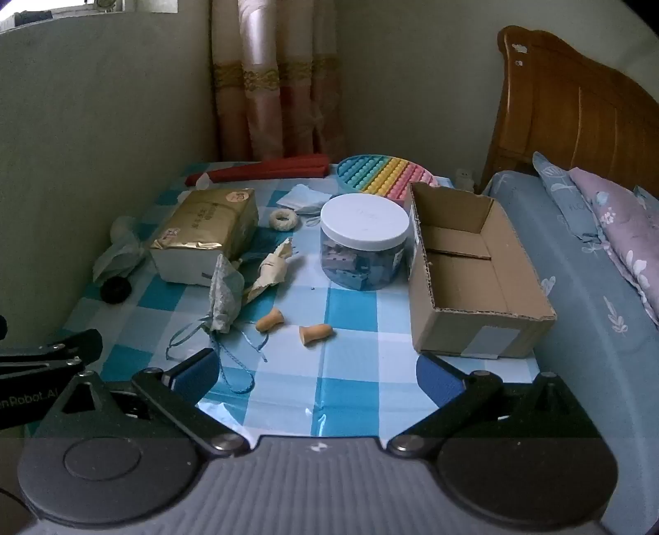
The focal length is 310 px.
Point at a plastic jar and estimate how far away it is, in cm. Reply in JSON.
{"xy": [365, 229], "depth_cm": 30.2}
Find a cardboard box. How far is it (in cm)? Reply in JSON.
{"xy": [479, 301], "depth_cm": 32.3}
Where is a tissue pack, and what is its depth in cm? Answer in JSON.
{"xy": [213, 222], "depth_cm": 32.3}
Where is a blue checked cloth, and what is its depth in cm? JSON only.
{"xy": [349, 385], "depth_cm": 25.3}
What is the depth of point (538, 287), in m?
0.248
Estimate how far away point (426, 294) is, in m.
0.253
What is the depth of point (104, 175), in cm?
33.9
